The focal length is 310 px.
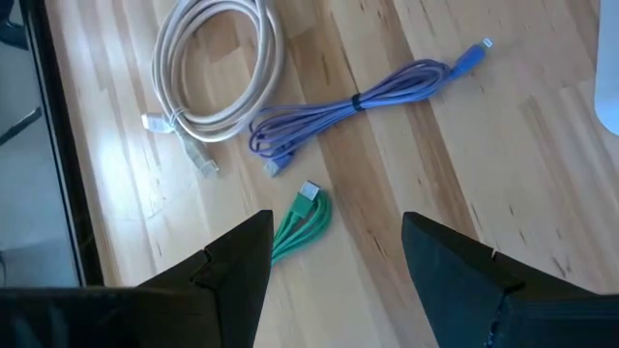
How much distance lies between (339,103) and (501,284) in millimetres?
189

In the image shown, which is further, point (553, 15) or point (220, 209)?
point (220, 209)

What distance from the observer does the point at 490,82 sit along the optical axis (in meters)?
0.20

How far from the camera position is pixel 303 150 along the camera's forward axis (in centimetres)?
25.9

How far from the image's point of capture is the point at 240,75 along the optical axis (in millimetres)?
286

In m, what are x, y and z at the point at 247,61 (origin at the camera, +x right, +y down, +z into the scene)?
(-0.058, -0.105, 0.283)

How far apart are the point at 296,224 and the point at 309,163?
0.05 metres

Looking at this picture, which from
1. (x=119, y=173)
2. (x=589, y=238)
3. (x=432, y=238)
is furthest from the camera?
(x=119, y=173)

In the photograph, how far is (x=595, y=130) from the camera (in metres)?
0.18

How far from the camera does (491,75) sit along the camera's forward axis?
0.20m

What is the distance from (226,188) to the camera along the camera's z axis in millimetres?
294

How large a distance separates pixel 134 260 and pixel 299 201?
0.23 meters

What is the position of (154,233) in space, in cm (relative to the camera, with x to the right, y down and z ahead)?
(-16.9, 6.1, 33.5)

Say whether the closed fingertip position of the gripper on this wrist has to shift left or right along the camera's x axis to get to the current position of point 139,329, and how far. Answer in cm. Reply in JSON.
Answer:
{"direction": "left", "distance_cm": 3.0}

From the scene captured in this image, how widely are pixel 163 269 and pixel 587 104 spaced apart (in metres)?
0.38

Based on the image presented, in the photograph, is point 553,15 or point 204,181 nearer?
point 553,15

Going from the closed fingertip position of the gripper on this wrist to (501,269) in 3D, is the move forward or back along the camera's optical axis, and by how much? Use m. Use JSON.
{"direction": "back", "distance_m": 0.043}

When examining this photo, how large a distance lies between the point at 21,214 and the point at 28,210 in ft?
0.28

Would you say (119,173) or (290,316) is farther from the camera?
(119,173)

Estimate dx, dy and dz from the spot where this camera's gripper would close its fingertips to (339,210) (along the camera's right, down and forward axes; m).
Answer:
(0.012, 0.007, 0.137)

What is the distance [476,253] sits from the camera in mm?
74

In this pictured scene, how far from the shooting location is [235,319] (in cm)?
7.1

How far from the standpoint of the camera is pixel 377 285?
0.23m

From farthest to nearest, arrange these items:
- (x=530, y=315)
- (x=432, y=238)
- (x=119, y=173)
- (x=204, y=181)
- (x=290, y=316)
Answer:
(x=119, y=173) → (x=204, y=181) → (x=290, y=316) → (x=432, y=238) → (x=530, y=315)

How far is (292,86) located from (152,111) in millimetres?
172

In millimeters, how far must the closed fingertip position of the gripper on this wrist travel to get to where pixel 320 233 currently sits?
143

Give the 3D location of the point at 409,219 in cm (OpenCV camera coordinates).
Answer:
(3.1, 1.4, 10.1)
